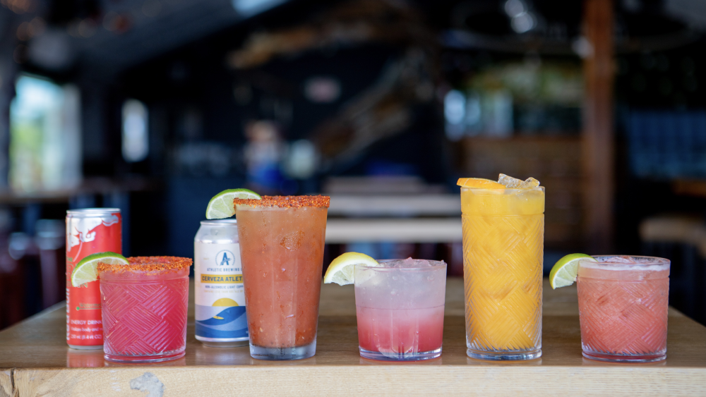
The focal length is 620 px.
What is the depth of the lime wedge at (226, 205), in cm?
79.0
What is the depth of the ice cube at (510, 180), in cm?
73.7
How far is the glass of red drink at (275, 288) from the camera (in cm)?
72.1
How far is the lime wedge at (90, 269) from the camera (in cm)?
76.9
